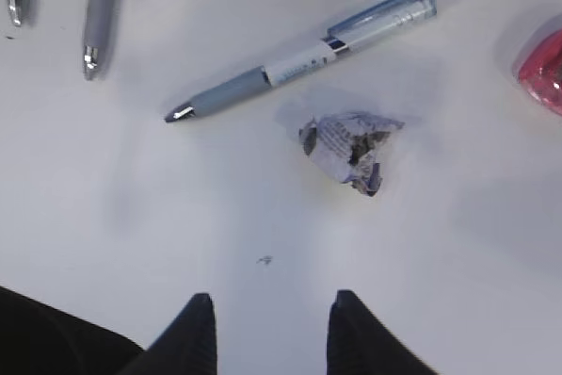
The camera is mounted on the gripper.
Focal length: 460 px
<question>Using the camera on my hand, how far up or down is the paper ball from where I point?</question>
<answer>up 0.013 metres</answer>
<question>Using the camera on my hand, how far up or down is the pink sharpener from where I point?</question>
<answer>up 0.047 metres</answer>
<question>How far sideways must you move the gripper to be aligned with the pink sharpener?</question>
<answer>right 0.128 metres</answer>
<question>Whether the paper ball is to the gripper's right. Write 1 for yes and 0 for no.</question>
<answer>1</answer>
<question>how much further does the gripper need to advance to be level with the paper ball</question>
<answer>0.102 metres</answer>
